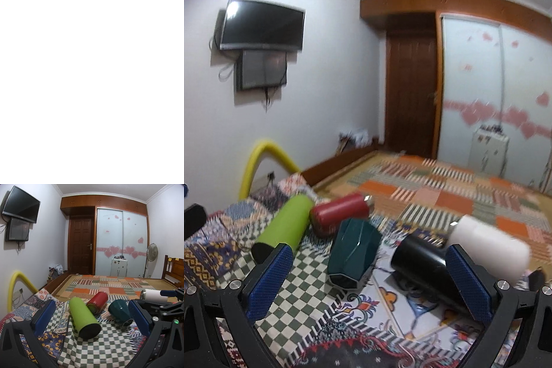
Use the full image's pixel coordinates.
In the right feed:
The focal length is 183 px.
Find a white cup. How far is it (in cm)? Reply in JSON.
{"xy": [490, 248], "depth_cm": 20.0}
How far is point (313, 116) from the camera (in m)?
1.56
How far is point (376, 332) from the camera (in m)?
0.18
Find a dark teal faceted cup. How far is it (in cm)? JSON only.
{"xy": [354, 251], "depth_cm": 23.0}
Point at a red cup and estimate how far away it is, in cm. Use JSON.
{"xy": [341, 211], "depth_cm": 33.4}
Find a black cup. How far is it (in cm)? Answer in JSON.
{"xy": [420, 265], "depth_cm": 21.2}
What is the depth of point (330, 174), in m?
1.02
